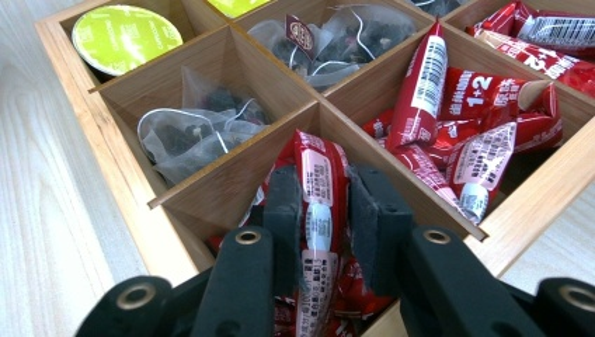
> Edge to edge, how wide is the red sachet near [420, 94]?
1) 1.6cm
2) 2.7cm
1) 1.6cm
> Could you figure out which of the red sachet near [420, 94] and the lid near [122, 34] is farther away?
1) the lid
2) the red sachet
1) the lid
